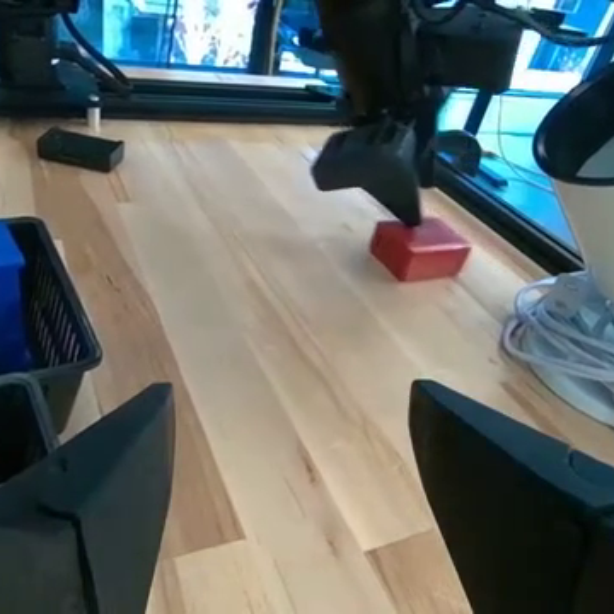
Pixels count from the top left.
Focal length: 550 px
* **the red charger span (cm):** 7
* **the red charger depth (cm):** 38
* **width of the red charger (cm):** 4
